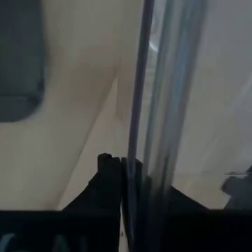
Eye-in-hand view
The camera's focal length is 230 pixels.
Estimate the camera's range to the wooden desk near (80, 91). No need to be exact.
About 24 cm.
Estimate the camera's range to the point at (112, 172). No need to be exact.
About 8 cm.
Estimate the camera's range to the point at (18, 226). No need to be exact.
About 3 cm.
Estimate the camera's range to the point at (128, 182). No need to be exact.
About 8 cm.
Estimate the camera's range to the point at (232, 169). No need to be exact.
About 31 cm.
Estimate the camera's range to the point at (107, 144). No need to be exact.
About 26 cm.
